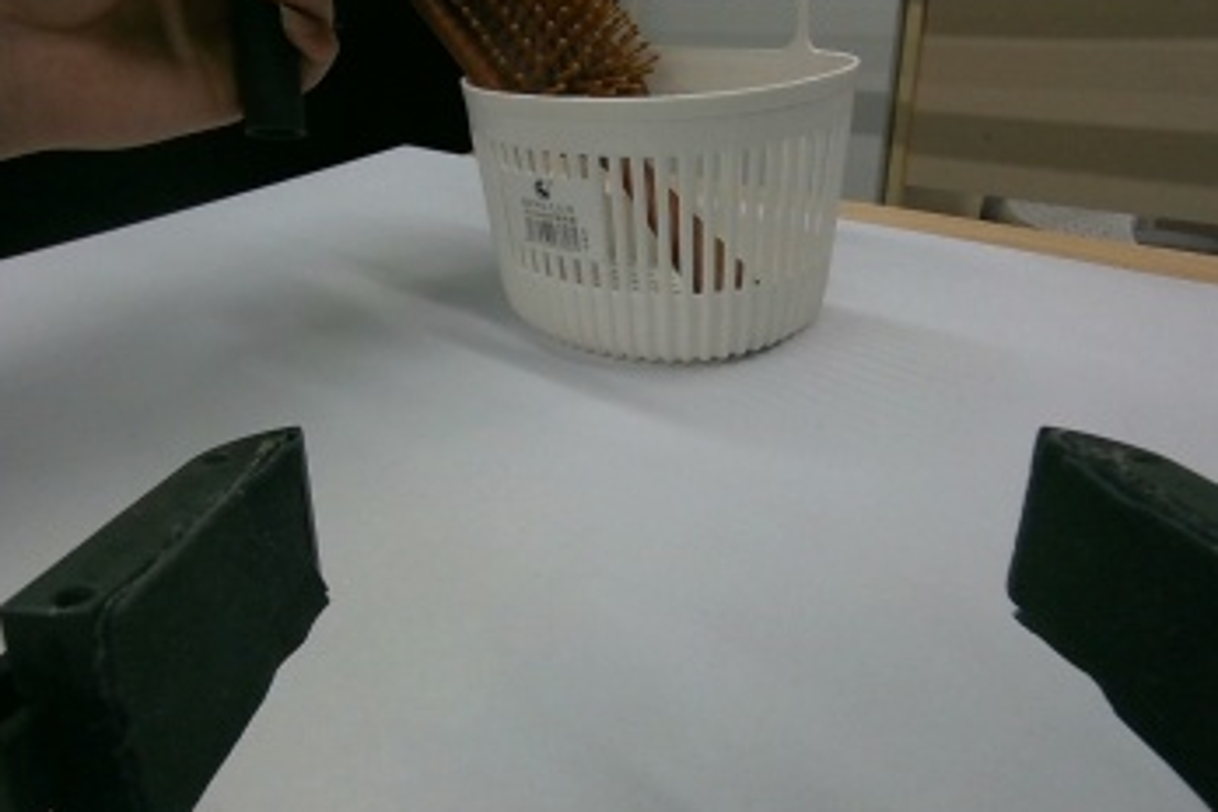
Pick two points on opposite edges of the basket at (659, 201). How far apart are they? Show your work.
Actual span ≈ 13.9 cm
Edge pixels: (498, 245), (843, 153)
Span in pixels = sqrt((843 - 498)^2 + (245 - 153)^2) = 357 px
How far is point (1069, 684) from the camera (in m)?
0.167
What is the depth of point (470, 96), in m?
0.291
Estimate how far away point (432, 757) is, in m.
0.163
